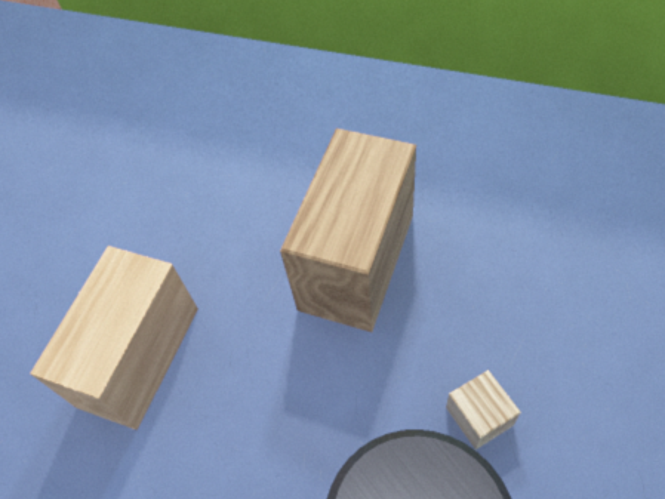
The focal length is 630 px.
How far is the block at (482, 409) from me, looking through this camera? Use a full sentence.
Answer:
The picture puts the block at (482, 409) at a depth of 0.341 metres.
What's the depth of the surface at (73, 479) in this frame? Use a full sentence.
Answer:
The distance from the camera to the surface at (73, 479) is 0.363 metres.
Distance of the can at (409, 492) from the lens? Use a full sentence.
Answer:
Looking through the camera, the can at (409, 492) is about 0.241 metres away.
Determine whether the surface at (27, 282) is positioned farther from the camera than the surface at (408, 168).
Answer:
yes
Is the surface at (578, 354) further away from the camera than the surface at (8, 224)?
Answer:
no
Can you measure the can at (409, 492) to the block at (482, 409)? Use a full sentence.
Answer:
Measured point to point, the can at (409, 492) and the block at (482, 409) are 0.112 metres apart.
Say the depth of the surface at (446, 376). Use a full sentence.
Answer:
Seen from the camera, the surface at (446, 376) lies at a depth of 0.378 metres.
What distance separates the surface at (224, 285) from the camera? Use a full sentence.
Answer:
The estimated depth of the surface at (224, 285) from the camera is 0.425 metres.
